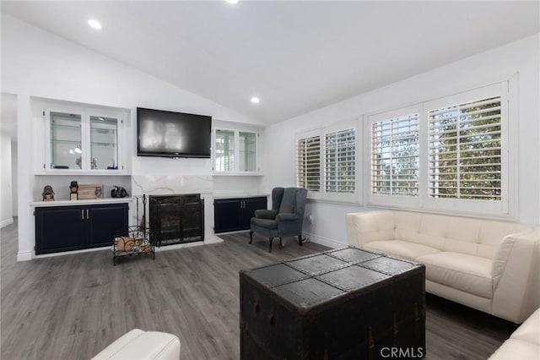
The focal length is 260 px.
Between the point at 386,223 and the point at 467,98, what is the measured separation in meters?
1.66

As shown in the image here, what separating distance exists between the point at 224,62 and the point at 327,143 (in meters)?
2.19

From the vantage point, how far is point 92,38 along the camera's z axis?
13.1 ft

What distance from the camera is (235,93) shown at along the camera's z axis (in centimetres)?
483

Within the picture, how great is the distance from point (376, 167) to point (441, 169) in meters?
0.90

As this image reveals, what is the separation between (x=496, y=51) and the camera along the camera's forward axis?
103 inches

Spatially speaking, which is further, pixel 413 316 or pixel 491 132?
pixel 491 132

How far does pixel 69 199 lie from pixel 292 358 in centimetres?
495

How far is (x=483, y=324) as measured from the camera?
2.14m

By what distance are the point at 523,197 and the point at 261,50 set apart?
3.26m

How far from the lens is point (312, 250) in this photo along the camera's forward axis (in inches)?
171

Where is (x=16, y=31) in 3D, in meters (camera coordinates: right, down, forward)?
(-3.80, -2.22, 3.85)

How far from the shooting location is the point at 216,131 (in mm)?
5801

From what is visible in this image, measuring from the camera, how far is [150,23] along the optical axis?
3324 millimetres

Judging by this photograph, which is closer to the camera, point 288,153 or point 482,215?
point 482,215

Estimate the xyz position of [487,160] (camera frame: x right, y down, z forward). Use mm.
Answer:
(2223, -203, 2629)

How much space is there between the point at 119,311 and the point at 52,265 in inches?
83.9

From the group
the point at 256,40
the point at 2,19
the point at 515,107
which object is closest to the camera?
the point at 515,107

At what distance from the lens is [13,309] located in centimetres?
241

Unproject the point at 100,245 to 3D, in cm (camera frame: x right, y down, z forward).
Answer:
(-292, 113, 444)

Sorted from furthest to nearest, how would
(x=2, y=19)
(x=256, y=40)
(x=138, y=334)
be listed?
1. (x=2, y=19)
2. (x=256, y=40)
3. (x=138, y=334)

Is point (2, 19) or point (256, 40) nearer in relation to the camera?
point (256, 40)

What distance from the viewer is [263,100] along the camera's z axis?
16.1 feet
